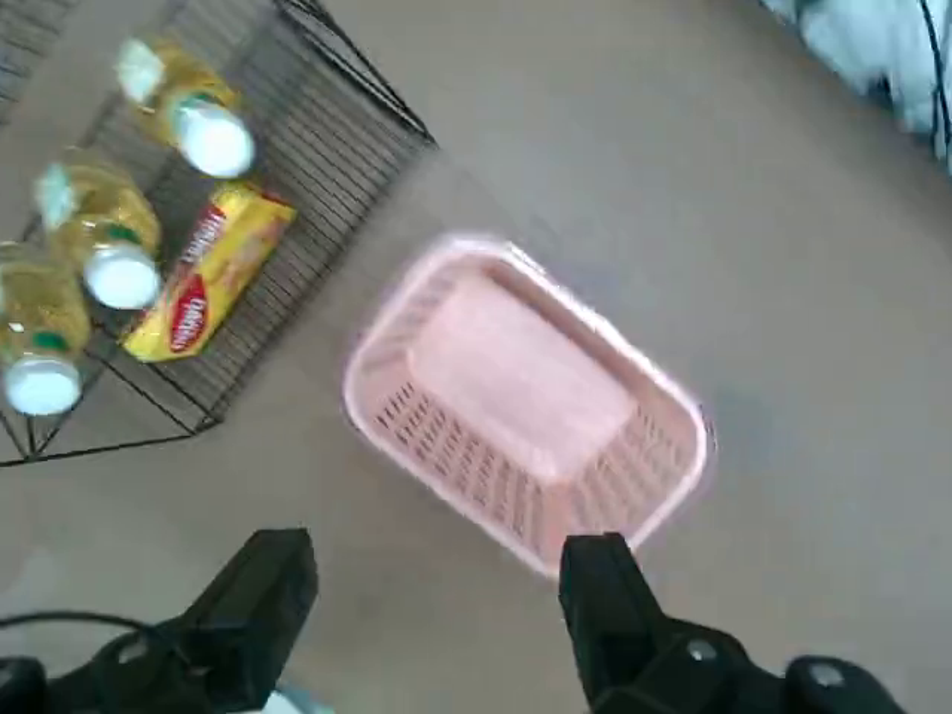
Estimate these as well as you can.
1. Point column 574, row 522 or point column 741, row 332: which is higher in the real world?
Point column 574, row 522 is higher.
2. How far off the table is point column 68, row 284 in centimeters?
It's 18.9 centimeters up.
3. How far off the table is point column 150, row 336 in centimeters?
It's 9.6 centimeters up.
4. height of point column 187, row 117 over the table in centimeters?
Its height is 26.1 centimeters.
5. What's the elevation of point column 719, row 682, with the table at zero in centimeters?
Its height is 54.8 centimeters.
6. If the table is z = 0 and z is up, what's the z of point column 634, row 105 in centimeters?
It's 0.0 centimeters up.
